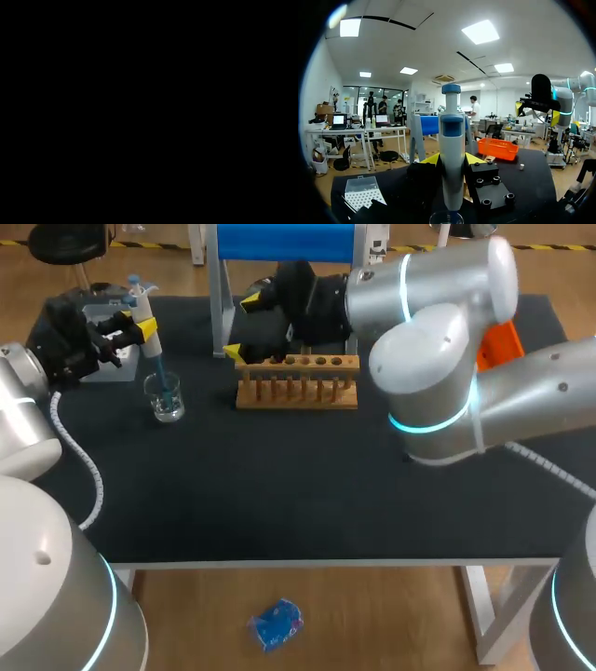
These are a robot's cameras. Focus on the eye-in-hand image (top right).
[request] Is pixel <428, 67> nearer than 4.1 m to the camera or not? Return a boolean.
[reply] true
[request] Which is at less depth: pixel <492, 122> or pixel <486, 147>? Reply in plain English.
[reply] It looks like pixel <486, 147> is nearer.
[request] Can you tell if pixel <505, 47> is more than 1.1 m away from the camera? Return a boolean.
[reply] true
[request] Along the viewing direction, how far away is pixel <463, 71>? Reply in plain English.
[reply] It's about 3.51 m away.
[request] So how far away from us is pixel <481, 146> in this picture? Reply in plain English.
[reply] It's about 0.64 m away.
